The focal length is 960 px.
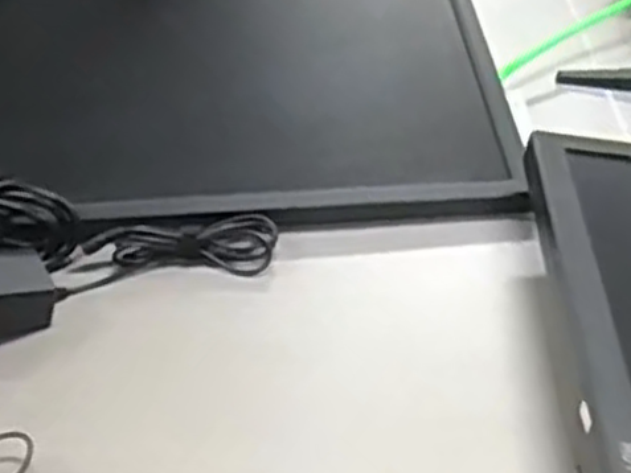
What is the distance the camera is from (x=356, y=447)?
52.9 centimetres

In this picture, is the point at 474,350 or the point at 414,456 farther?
the point at 474,350

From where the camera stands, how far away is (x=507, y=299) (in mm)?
617

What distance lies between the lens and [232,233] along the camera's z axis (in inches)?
25.71

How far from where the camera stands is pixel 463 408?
55.1 cm

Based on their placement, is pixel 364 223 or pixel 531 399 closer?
pixel 531 399

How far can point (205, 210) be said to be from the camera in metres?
0.658

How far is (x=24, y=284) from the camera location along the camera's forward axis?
0.573 metres

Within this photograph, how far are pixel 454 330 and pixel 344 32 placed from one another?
12.92 inches

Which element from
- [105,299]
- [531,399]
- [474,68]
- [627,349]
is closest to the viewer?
[627,349]

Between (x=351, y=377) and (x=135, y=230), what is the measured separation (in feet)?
0.593

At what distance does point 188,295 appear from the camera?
0.622m

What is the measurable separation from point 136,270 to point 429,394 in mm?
213

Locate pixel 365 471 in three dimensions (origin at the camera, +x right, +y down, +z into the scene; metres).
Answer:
(0.026, 0.124, 0.517)

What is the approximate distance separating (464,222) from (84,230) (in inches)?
10.16

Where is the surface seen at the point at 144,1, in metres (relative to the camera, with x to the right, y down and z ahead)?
(-0.150, -0.206, 0.836)

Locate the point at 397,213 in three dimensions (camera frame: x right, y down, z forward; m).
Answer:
(0.057, -0.016, 0.680)

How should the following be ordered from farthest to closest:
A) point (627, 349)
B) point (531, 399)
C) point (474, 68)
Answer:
point (474, 68) → point (531, 399) → point (627, 349)

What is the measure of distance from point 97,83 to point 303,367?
34.5cm

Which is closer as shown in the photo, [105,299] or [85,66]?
[105,299]

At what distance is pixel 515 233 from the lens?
25.87 inches

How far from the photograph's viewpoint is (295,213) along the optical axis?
2.205 ft

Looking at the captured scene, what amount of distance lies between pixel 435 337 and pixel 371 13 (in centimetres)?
34.4
